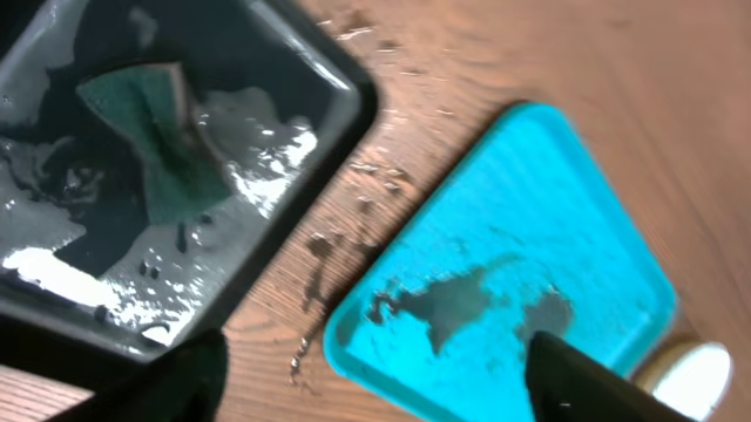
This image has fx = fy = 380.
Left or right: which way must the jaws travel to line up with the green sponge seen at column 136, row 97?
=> left
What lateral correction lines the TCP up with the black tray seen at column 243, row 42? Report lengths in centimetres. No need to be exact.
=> left by 8
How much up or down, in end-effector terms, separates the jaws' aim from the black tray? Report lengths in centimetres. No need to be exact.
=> up by 6
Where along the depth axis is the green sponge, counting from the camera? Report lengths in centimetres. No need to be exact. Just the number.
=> 22
